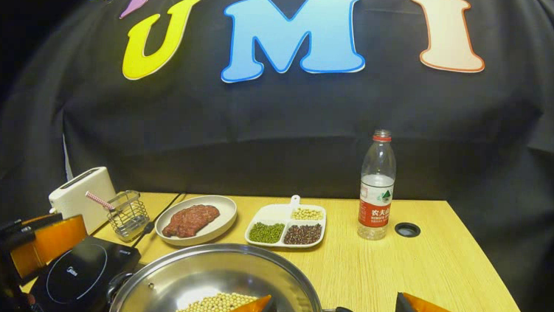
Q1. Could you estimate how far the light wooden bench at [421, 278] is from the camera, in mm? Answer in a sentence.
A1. The range from the camera to the light wooden bench at [421, 278] is 256 mm.

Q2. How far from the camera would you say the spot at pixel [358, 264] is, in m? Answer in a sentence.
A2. The estimated depth of the spot at pixel [358, 264] from the camera is 0.324 m.

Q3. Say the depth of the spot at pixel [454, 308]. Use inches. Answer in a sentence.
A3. The spot at pixel [454, 308] has a depth from the camera of 7.1 in.

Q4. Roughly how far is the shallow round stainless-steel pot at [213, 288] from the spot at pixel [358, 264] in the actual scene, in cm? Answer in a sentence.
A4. The shallow round stainless-steel pot at [213, 288] and the spot at pixel [358, 264] are 23.3 cm apart.

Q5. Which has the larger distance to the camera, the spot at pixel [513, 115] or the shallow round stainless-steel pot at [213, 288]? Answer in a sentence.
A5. As for the spot at pixel [513, 115] and the shallow round stainless-steel pot at [213, 288], the farther away is the spot at pixel [513, 115].

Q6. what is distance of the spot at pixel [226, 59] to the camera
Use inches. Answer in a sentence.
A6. The estimated depth of the spot at pixel [226, 59] from the camera is 22.5 in.

